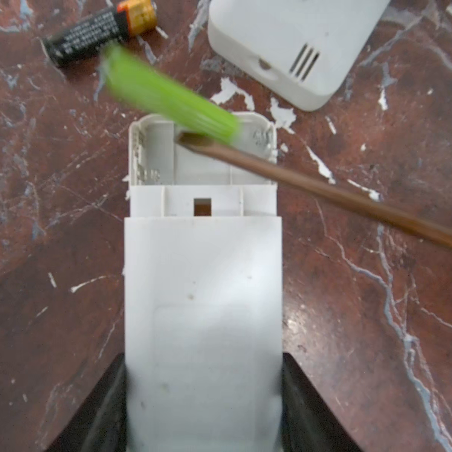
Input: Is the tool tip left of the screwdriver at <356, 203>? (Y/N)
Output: Y
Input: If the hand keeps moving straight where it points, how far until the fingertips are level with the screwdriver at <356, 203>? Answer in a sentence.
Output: In the gripper's forward direction, the gap from the tips to the screwdriver at <356, 203> measures 1.2 inches.
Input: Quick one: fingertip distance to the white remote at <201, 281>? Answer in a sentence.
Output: The white remote at <201, 281> is located 1.4 inches from the end effector's fingertips.
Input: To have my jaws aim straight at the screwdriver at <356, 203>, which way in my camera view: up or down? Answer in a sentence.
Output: In this camera frame, the fingers aim at the screwdriver at <356, 203> once they move up.
